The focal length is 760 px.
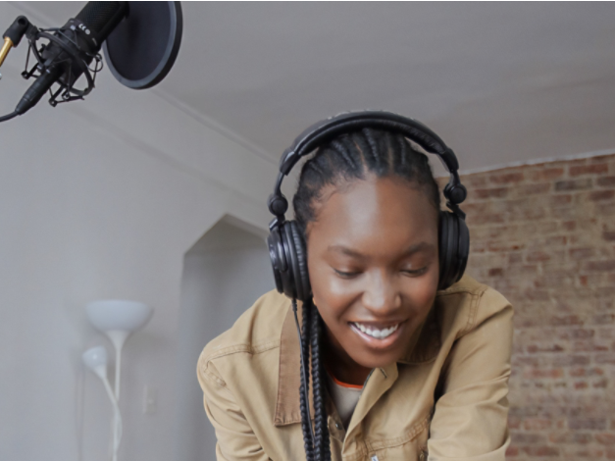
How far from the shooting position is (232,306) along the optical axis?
193 inches

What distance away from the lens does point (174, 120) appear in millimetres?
3767

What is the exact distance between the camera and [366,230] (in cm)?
107

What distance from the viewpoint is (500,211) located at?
467cm

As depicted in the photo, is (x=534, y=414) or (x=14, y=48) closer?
(x=14, y=48)

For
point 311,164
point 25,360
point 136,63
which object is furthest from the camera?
point 25,360

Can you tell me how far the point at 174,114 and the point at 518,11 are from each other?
170 centimetres

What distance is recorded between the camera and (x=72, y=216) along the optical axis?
3.11m

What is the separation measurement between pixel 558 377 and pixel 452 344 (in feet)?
10.7

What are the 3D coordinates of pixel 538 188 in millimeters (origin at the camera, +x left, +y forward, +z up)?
(-1378, 4575, 249)

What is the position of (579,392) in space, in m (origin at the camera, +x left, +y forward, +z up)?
(-1.50, 4.24, -0.90)

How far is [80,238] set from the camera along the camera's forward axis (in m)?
3.15

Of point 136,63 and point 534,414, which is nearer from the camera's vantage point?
point 136,63

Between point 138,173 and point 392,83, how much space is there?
1.28m

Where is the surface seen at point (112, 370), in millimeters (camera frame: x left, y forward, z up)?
(840, 3257, -602)

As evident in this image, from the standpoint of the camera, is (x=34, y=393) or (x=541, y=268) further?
(x=541, y=268)

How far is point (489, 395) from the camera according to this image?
1228mm

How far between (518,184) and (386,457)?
356 cm

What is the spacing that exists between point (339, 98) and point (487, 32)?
34.1 inches

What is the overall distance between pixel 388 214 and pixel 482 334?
1.13 ft

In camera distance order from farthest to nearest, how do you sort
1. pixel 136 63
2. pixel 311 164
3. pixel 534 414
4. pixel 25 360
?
pixel 534 414
pixel 25 360
pixel 136 63
pixel 311 164

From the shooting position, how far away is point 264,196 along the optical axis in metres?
4.46

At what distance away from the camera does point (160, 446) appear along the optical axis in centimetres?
350
